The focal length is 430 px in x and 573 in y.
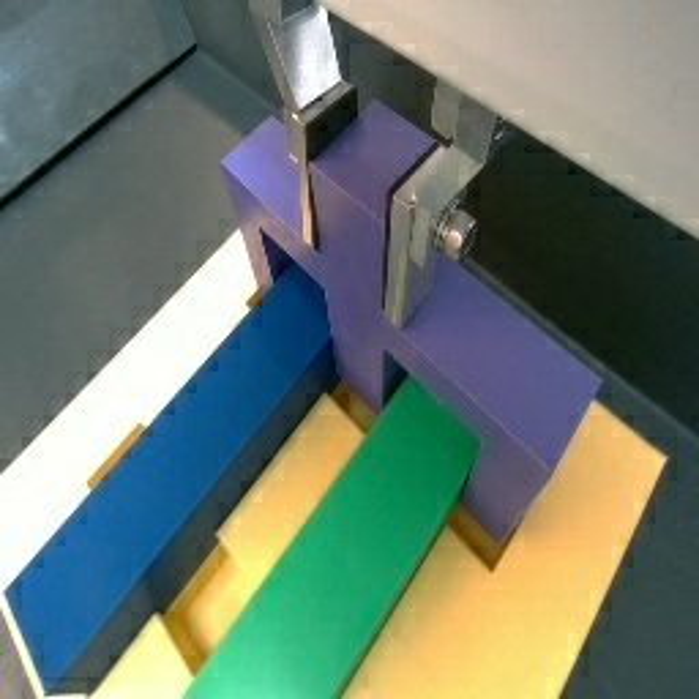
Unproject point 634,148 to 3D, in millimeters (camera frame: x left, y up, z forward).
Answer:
(-43, 22, 61)

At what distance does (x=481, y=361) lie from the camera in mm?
138

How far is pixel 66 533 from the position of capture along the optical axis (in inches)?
6.53

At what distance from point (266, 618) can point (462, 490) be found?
3.34 inches

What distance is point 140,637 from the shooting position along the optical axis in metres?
0.175

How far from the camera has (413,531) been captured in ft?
0.514

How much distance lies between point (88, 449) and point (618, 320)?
0.293 meters

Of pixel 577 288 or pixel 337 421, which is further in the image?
pixel 577 288

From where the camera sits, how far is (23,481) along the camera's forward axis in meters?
0.206

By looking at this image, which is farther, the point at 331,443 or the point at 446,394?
the point at 331,443

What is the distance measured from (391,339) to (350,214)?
0.040 meters

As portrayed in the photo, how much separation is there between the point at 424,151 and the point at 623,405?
197 millimetres

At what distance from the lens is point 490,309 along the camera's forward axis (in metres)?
0.146

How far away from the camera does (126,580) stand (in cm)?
15.8

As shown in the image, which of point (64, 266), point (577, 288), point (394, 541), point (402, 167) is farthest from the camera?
point (64, 266)

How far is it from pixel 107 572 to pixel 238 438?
60 millimetres

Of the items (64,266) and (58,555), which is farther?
(64,266)

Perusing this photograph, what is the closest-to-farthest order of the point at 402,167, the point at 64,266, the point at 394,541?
the point at 402,167 → the point at 394,541 → the point at 64,266

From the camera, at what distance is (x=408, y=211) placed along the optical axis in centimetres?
11.3

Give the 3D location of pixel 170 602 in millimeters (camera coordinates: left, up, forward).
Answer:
(75, -84, 186)

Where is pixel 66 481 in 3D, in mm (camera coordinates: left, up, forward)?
(133, -48, 205)

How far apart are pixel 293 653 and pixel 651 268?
225 mm

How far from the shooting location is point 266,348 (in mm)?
193
